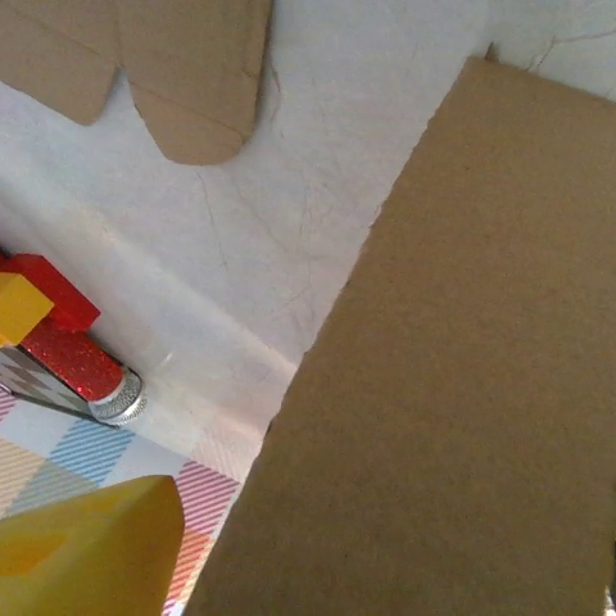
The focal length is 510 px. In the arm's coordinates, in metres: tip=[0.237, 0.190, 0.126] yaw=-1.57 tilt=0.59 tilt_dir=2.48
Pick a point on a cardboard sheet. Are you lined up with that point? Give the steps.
Cardboard sheet: at (436, 474)
Where the gripper would land: (522, 151)
Error right in the image ≈ 0.008 m (measured in the arm's xy plane; from this camera angle, the point appears left of the landing spot)
Error up in the image ≈ 0.020 m (measured in the arm's xy plane; from this camera angle, the point appears below the landing spot)
Image right, in the arm's axes = (cos(yaw), sin(yaw)) = (cos(-1.57), sin(-1.57)) = (0.001, -1.000)
Image up, in the arm's axes = (-sin(yaw), cos(yaw)) = (1.000, 0.001)
Move = error right · image right + error up · image up = 0.008 · (0.001, -1.000) + 0.020 · (1.000, 0.001) = (0.020, -0.008) m
Target = tip + move = (0.237, 0.190) + (0.020, -0.008) = (0.257, 0.182) m
Distance to move = √(0.020² + (-0.008)²) = 0.022 m
Lined up (within 0.02 m)? 0.022 ≥ 0.02, so no
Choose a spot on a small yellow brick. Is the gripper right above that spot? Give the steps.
Small yellow brick: at (8, 307)
Where the gripper would land: (522, 151)
Error right in the image ≈ -0.301 m
Error up in the image ≈ -0.164 m
Image right, in the arm's axes = (cos(yaw), sin(yaw)) = (cos(-1.57), sin(-1.57)) = (0.001, -1.000)
Image up, in the arm's axes = (-sin(yaw), cos(yaw)) = (1.000, 0.001)
Move = error right · image right + error up · image up = -0.301 · (0.001, -1.000) + (-0.164) · (1.000, 0.001) = (-0.164, 0.301) m
Target = tip + move = (0.237, 0.190) + (-0.164, 0.301) = (0.073, 0.491) m
Distance to move = √((-0.164)² + 0.301²) = 0.343 m
Lined up (within 0.02 m)? 0.343 ≥ 0.02, so no
